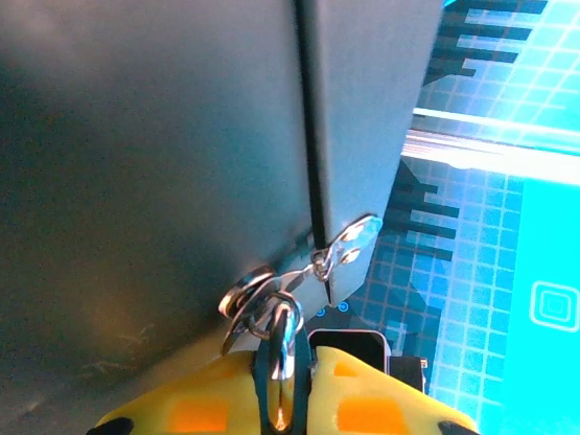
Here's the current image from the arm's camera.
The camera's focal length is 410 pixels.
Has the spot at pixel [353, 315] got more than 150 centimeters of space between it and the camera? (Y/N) N.
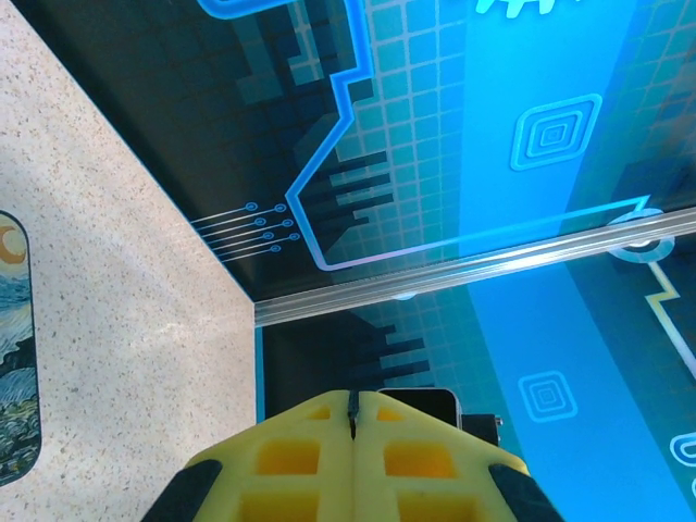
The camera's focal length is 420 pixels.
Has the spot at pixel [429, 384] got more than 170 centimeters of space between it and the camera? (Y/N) N.
